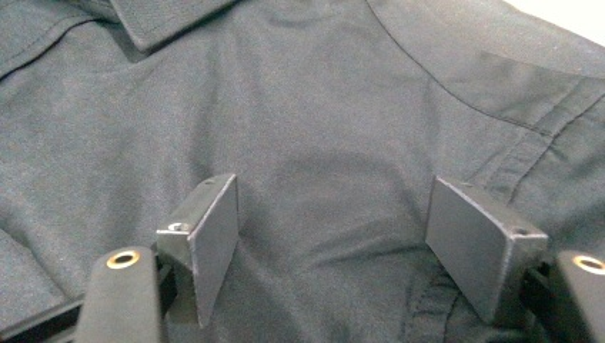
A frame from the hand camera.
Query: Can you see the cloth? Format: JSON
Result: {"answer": true}
